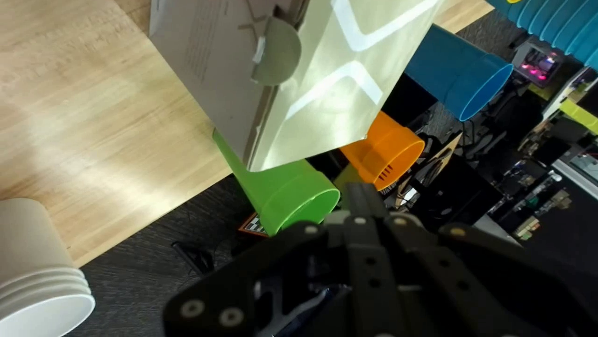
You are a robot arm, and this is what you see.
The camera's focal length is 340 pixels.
In the actual world, the spot at (538, 168) is how far from the spot at (348, 264)? Answer in cm.
533.2
I want to know how far the spot at (354, 248) is from the spot at (39, 217). Answer in cm.
33.1
Is the spot at (138, 289) further away from the camera than the spot at (354, 248)?
yes
depth from camera for the spot at (348, 264)
Answer in cm.
9.5
Could you estimate how far the spot at (487, 95) is from the camera? Answer in cm.
47.6
